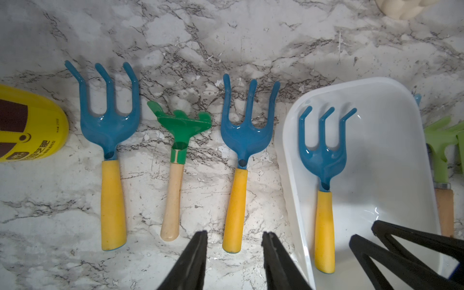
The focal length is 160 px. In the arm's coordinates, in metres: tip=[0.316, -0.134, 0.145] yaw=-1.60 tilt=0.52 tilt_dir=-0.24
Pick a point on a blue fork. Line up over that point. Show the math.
Blue fork: at (107, 129)
Where the gripper would land: (222, 188)
Offset right in the picture ≈ -0.148 m
Offset up in the picture ≈ 0.077 m
Picture right, in the arm's axes = (cos(yaw), sin(yaw)) = (cos(-1.60), sin(-1.60)) = (-0.029, -1.000)
Picture up, in the arm's axes = (-sin(yaw), cos(yaw)) = (1.000, -0.029)
Move = offset right × picture right + offset up × picture up = -0.148 × (-0.029, -1.000) + 0.077 × (1.000, -0.029) = (0.081, 0.146) m
New position = tip + move = (0.316, -0.134) + (0.081, 0.146) = (0.397, 0.012) m
Distance to move = √(0.081² + 0.146²) = 0.167 m
Lined up before the move (within 0.02 m)? 0.167 ≥ 0.02, so no
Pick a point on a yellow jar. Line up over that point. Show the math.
Yellow jar: at (44, 122)
Where the gripper would land: (222, 188)
Offset right in the picture ≈ -0.192 m
Offset up in the picture ≈ 0.079 m
Picture right, in the arm's axes = (cos(yaw), sin(yaw)) = (cos(-1.60), sin(-1.60)) = (-0.029, -1.000)
Picture up, in the arm's axes = (-sin(yaw), cos(yaw)) = (1.000, -0.029)
Move = offset right × picture right + offset up × picture up = -0.192 × (-0.029, -1.000) + 0.079 × (1.000, -0.029) = (0.085, 0.190) m
New position = tip + move = (0.316, -0.134) + (0.085, 0.190) = (0.401, 0.056) m
Distance to move = √(0.085² + 0.190²) = 0.208 m
Lined up before the move (within 0.02 m)? 0.208 ≥ 0.02, so no
